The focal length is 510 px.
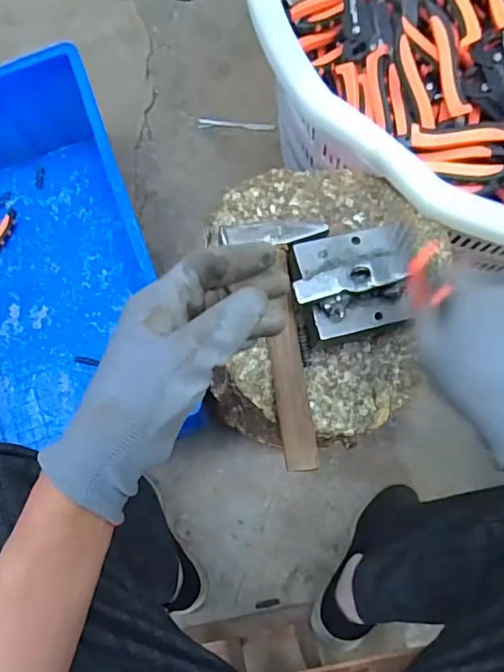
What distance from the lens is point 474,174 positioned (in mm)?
562

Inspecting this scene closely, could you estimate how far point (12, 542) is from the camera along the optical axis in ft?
0.805

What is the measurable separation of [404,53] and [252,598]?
67.5cm

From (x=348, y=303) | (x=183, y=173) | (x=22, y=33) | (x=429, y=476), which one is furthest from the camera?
(x=22, y=33)

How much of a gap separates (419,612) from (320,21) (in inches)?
25.40

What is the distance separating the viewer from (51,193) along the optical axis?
846mm

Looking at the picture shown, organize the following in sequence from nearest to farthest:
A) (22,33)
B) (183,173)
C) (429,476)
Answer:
(429,476) → (183,173) → (22,33)

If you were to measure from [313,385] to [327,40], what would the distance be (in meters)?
0.435

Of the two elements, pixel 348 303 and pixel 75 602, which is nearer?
pixel 75 602

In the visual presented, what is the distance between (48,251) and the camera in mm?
820

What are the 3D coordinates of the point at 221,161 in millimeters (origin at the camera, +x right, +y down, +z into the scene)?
(-51, -265, 891)

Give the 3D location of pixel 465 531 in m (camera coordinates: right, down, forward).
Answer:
(0.194, 0.179, 0.450)

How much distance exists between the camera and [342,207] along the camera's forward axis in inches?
19.45

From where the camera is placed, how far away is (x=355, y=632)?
0.590 meters

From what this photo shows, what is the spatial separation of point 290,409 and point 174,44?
0.758 meters

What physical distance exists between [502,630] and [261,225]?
373 mm

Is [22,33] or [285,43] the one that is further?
[22,33]

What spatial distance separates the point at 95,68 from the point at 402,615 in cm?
92.3

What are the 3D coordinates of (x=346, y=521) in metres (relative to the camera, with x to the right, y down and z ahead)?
(0.140, 0.277, 0.727)

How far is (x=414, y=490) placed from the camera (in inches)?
28.93

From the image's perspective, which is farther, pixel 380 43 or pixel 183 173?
pixel 183 173

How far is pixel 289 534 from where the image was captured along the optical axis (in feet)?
2.370

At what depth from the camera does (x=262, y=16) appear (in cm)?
54.4
